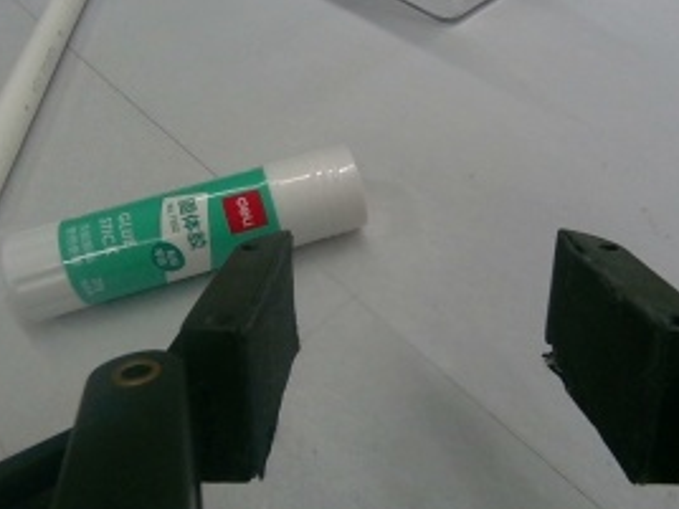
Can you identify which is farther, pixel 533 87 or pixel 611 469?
pixel 533 87

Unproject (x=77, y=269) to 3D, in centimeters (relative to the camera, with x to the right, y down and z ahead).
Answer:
(-6.9, 0.4, 15.0)

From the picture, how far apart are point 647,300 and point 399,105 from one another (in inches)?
5.92

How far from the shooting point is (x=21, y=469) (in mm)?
64

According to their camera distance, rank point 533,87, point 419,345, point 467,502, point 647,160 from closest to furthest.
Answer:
point 467,502 < point 419,345 < point 647,160 < point 533,87

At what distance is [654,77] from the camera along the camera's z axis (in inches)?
8.15

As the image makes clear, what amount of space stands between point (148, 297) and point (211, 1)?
160 millimetres

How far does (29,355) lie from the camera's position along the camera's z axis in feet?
0.522

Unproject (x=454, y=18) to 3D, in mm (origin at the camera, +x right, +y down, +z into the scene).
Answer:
(50, -102, 233)

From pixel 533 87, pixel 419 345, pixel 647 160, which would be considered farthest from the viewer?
pixel 533 87

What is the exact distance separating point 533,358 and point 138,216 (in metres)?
0.113

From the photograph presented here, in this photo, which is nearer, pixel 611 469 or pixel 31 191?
pixel 611 469

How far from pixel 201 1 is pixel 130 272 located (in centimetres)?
16.3

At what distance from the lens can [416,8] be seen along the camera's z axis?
0.242m

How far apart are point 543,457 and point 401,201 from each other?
0.287 ft

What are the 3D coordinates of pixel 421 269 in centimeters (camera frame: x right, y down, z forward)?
(2.5, 0.4, 16.4)

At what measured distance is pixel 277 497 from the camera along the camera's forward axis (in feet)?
0.430

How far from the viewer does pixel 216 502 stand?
0.432 feet

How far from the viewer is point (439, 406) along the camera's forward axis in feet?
0.459

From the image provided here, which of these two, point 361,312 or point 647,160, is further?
point 647,160

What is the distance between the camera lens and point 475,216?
0.571 ft

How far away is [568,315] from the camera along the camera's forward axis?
91mm

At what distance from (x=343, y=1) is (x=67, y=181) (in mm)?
143
